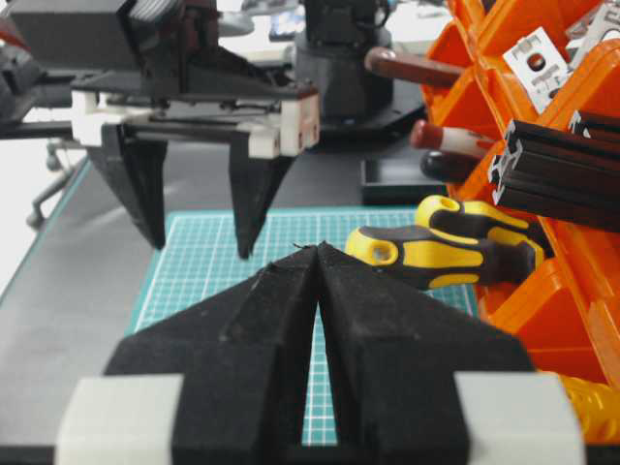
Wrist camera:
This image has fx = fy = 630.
the spot at (47, 306) observed depth:
528 mm
which farther the spot at (505, 184) vs the spot at (175, 295):
The spot at (175, 295)
estimated depth of the spot at (418, 115):
732 mm
